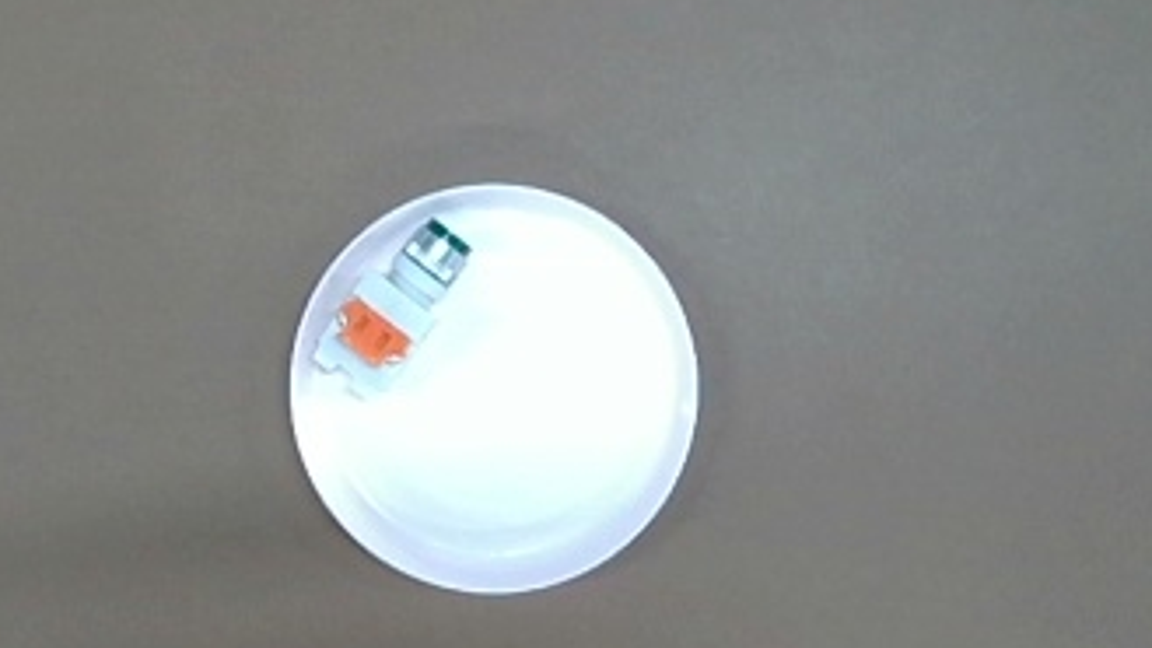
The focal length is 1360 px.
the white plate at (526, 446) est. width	18cm
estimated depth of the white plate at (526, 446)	63cm
